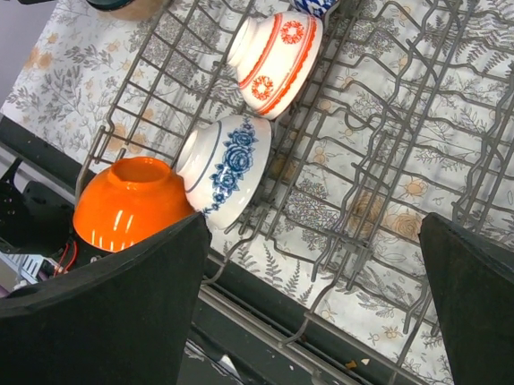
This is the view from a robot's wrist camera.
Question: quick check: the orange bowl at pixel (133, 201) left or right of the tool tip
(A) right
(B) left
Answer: (B) left

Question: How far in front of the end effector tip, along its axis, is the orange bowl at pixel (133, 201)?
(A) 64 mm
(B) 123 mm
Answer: (B) 123 mm

